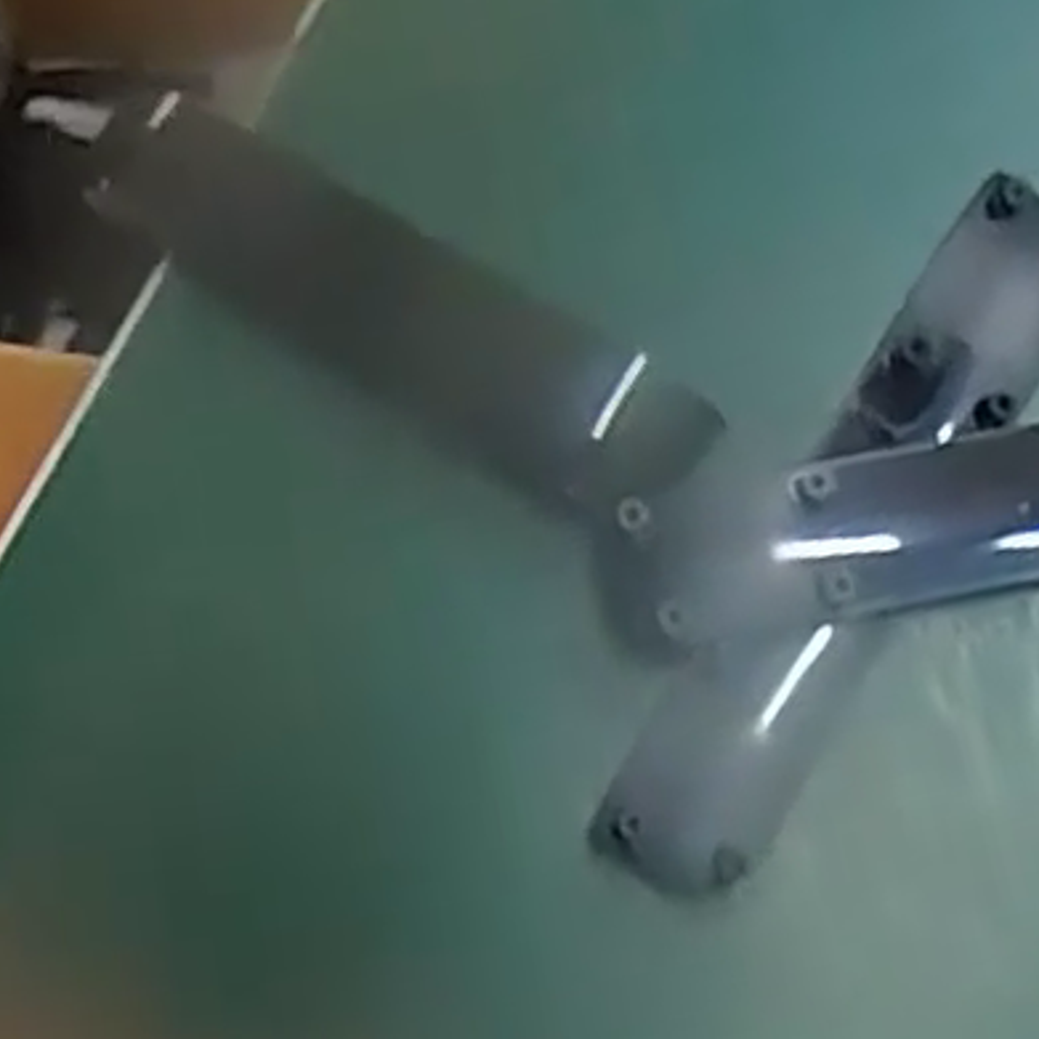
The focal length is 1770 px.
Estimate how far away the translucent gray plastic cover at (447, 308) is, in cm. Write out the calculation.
Endpoints: (91, 140), (679, 484)
Real size: about 9.8 cm
Apparent size = sqrt((679 - 91)^2 + (484 - 140)^2) = 681 px
Depth = focal length * real size / apparent size = 1770 * 9.8 / 681 = 25.5 cm
